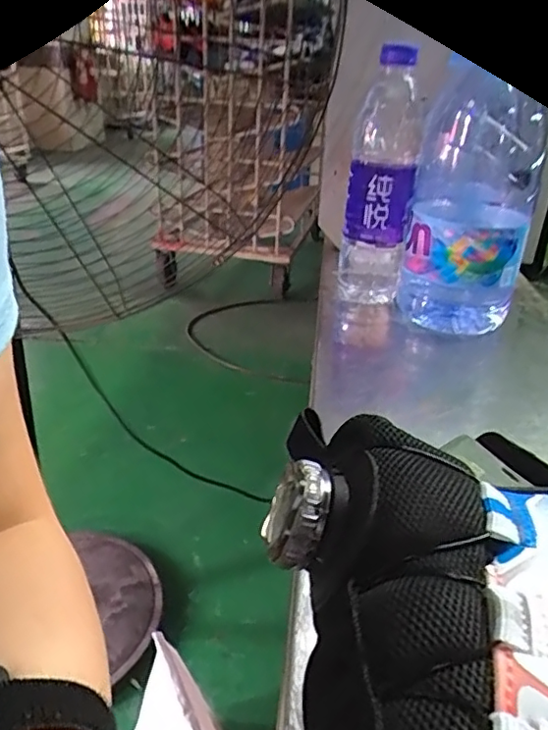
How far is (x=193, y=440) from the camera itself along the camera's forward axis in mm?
1646

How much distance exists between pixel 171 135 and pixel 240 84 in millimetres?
398

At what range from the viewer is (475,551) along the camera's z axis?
135 millimetres

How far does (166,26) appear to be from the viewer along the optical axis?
2088mm

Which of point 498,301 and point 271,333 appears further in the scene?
point 271,333

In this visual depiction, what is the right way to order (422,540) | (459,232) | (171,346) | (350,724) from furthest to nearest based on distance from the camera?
(171,346) > (459,232) > (422,540) > (350,724)

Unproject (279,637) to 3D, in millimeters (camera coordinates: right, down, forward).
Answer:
(10, 489, 1049)

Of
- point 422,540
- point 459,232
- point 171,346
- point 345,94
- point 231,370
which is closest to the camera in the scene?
point 422,540

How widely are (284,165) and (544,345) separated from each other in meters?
1.705

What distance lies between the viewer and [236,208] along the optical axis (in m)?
2.185

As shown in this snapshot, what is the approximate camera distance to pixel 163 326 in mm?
2112

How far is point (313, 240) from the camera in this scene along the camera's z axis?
8.307ft

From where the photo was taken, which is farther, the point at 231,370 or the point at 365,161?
the point at 231,370

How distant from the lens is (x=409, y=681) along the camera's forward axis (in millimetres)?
110

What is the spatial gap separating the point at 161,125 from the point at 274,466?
1.608m

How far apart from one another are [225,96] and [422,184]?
73.39 inches

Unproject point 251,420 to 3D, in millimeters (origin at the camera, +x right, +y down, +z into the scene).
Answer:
(-60, 149, 1575)

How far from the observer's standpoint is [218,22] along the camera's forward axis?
1951 mm

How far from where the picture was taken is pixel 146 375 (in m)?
1.901

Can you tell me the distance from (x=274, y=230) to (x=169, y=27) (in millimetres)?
796

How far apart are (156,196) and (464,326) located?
1949mm

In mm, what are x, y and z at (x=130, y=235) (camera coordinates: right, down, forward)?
(-582, -523, 2366)

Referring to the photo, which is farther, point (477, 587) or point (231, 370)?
point (231, 370)
